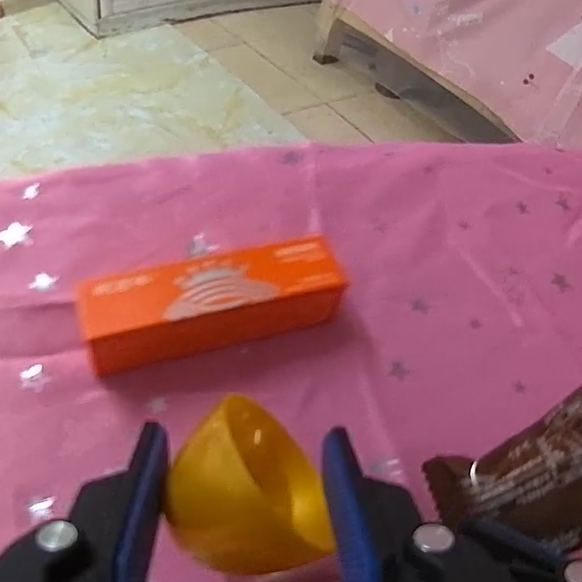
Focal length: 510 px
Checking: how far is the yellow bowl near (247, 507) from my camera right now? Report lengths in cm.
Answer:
9.3 cm
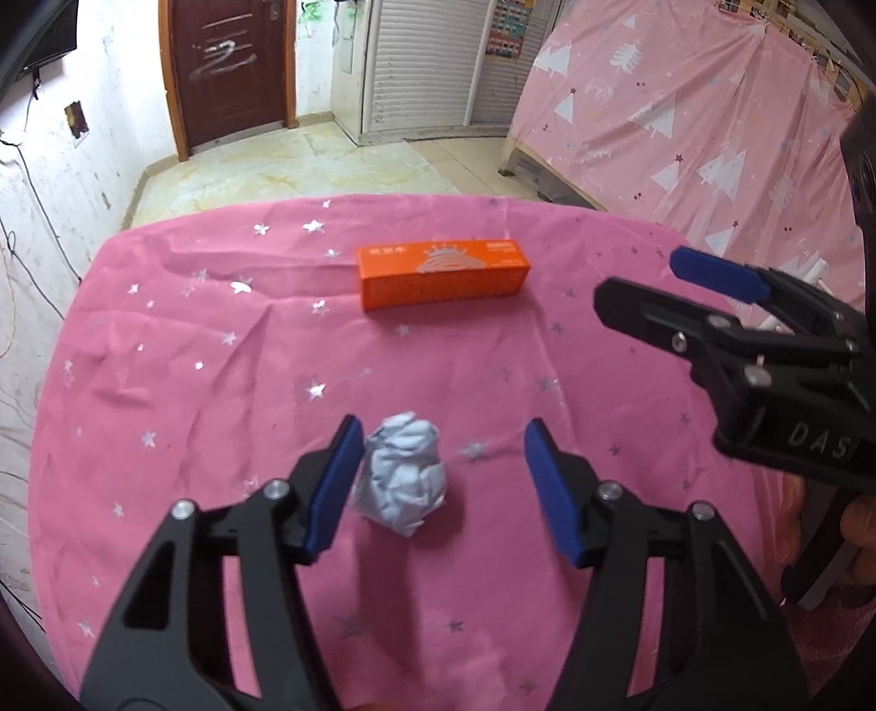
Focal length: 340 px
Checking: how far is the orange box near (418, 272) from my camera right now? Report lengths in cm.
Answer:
16.0 cm
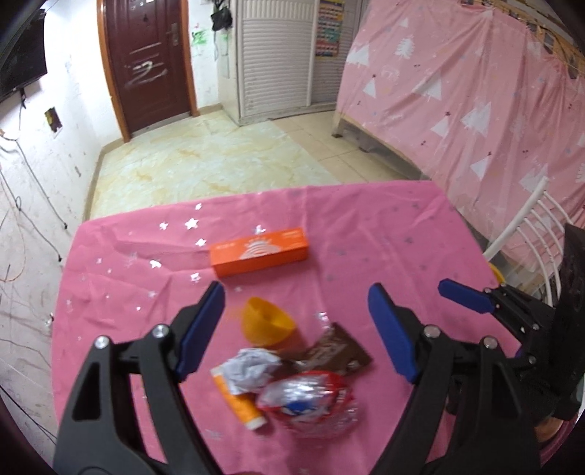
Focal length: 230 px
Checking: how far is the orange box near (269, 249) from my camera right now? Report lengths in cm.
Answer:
20.2 cm
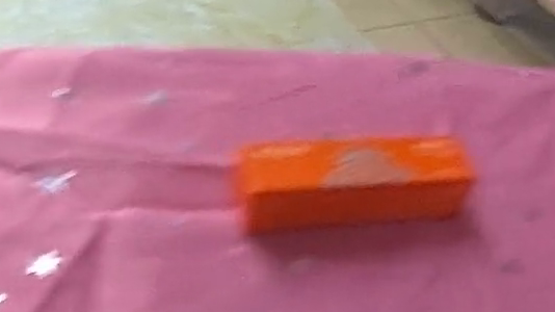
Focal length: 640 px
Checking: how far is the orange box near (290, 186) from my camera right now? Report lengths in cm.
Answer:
21.9 cm
